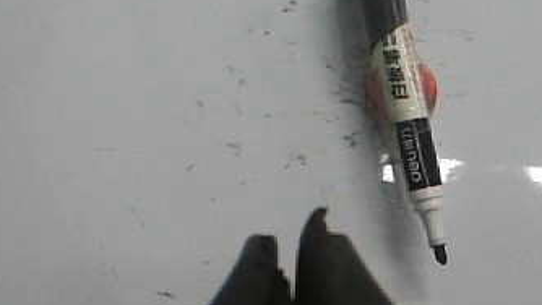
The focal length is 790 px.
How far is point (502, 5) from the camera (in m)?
0.35
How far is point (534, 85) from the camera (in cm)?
34.7
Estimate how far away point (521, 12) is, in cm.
35.2
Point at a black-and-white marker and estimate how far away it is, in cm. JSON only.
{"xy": [398, 107], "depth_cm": 32.5}
